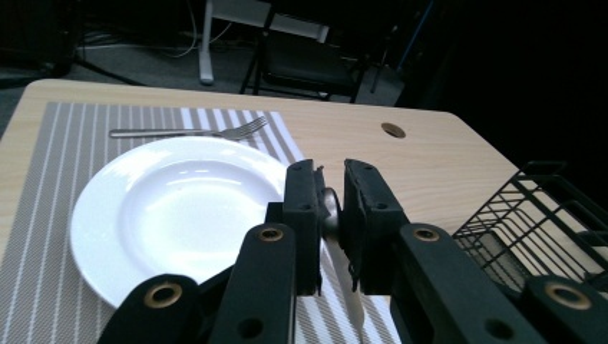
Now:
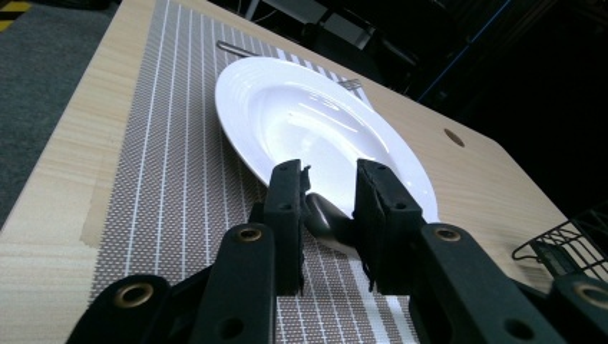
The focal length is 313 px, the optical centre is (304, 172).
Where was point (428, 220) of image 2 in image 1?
hidden
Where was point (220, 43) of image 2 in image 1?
[112, 132]
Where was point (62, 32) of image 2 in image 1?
hidden
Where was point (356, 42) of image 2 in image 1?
[317, 34]
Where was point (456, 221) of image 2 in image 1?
hidden
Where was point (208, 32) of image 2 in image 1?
[102, 123]
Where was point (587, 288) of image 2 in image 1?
on the gripper
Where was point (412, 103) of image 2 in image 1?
[344, 108]
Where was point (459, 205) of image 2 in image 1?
hidden
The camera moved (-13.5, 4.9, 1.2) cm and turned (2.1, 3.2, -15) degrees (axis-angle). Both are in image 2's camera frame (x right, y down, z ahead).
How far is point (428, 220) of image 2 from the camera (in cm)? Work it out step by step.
Same point in image 1: hidden, so can't triangulate
Estimated depth: about 25.1 cm
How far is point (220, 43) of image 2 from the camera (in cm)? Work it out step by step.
Same point in image 1: (112, 132)
Lens distortion: small
With the camera's turn undone = (112, 132) rotated by (-2.1, -3.2, 15) degrees = (105, 90)
Disparity in x = 105 - 220 = -115 px
Pixels from centre = 105 - 304 = -199 px
Depth = (focal length * move right - pixels from centre * move ahead) / disparity = (313 * (-13.5) - (-199) * 1.2) / (-115) = (-4225.5 - (-238.8)) / (-115) = -3986.7 / (-115) = 34.7 cm
